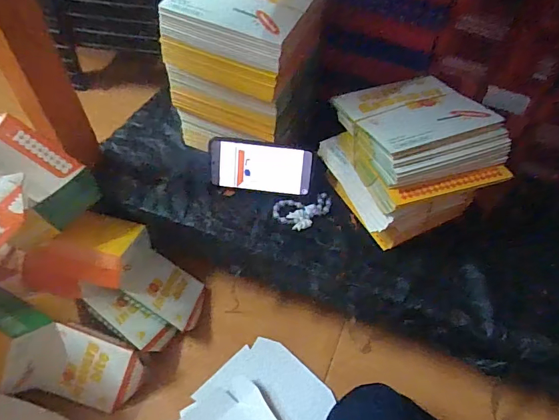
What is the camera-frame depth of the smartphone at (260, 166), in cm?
63.7
